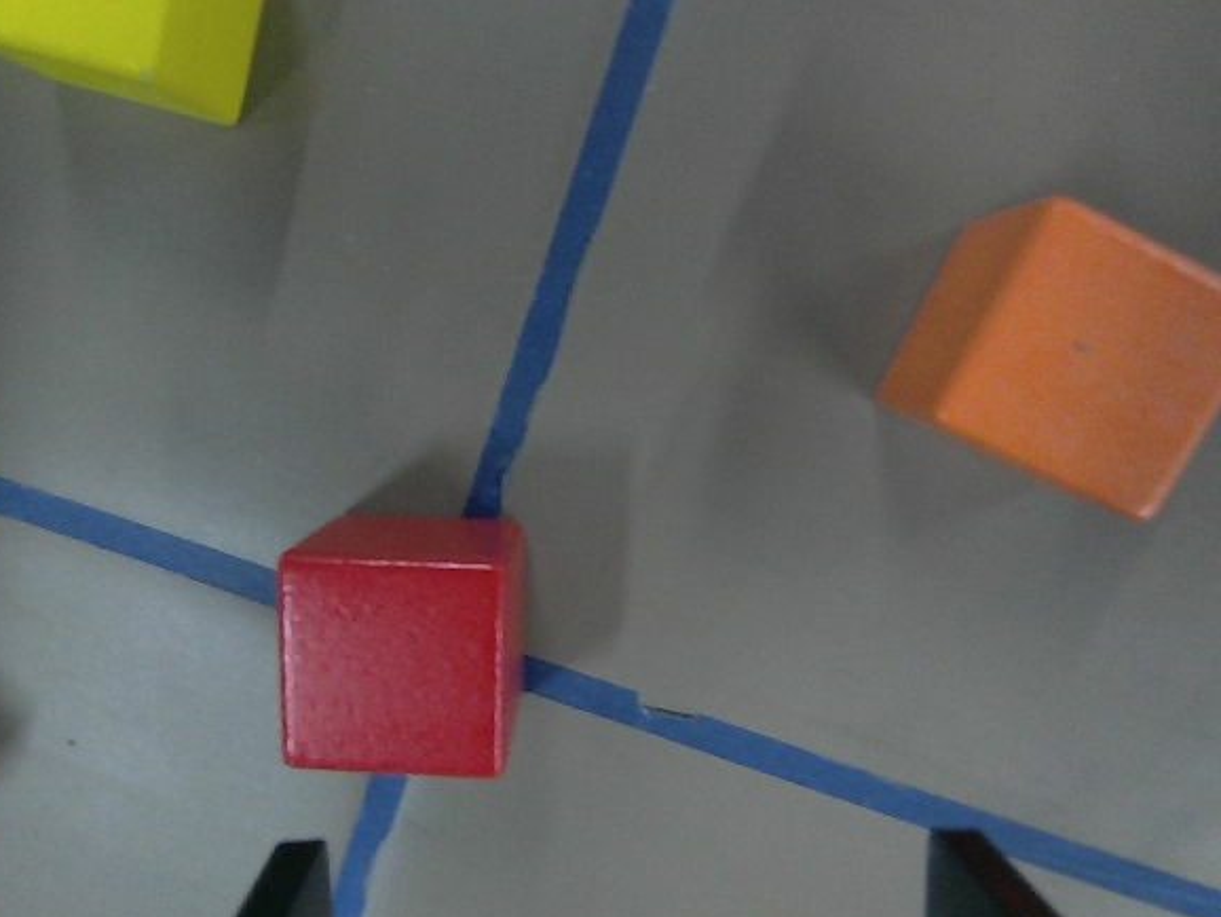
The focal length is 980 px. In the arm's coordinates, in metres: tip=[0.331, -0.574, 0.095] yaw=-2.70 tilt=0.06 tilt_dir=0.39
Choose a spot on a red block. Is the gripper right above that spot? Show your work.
Red block: at (398, 607)
Going straight down, the gripper lands at: (618, 682)
Error right in the picture ≈ -0.046 m
Error up in the picture ≈ 0.032 m
Picture right, in the arm's axes = (cos(yaw), sin(yaw)) = (cos(-2.70), sin(-2.70)) = (-0.904, -0.427)
Picture up, in the arm's axes = (-sin(yaw), cos(yaw)) = (0.427, -0.904)
Move = error right × picture right + error up × picture up = -0.046 × (-0.904, -0.427) + 0.032 × (0.427, -0.904) = (0.055, -0.009) m
Target = tip + move = (0.331, -0.574) + (0.055, -0.009) = (0.386, -0.583) m
Distance to move = √(0.055² + (-0.009)²) = 0.056 m
Lined up (within 0.02 m)? 0.056 ≥ 0.02, so no
